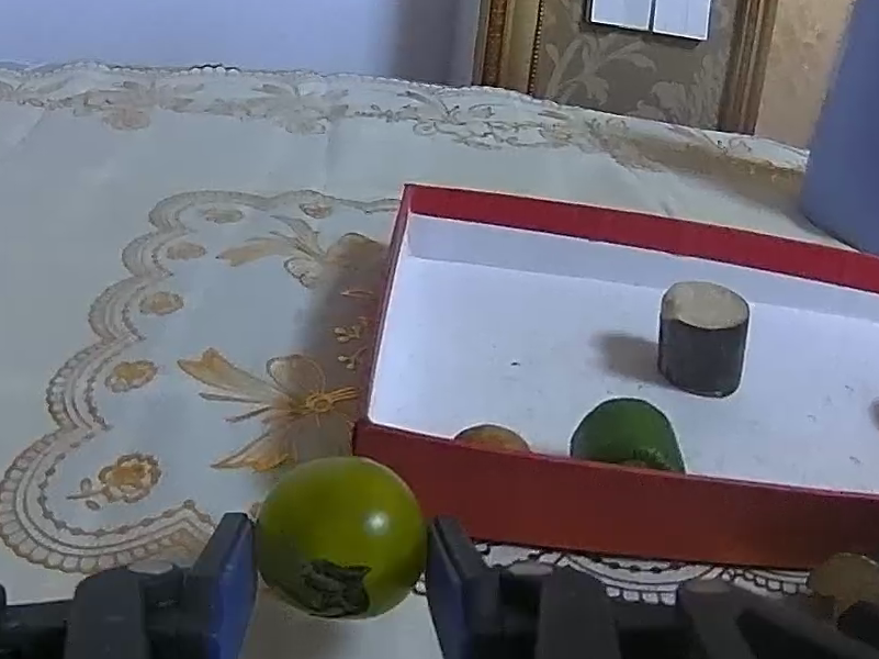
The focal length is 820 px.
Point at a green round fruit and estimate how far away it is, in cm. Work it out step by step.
Location: (339, 528)
Edge pixels: (340, 456), (340, 617)
Size in pixels = 617 - 456 = 161 px
Real size ≈ 2.9 cm
Distance = focal length × real size / size in pixels = 820 × 2.9 / 161 = 14.8 cm
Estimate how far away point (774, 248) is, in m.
0.348
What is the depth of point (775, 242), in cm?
34.7
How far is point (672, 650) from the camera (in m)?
0.088
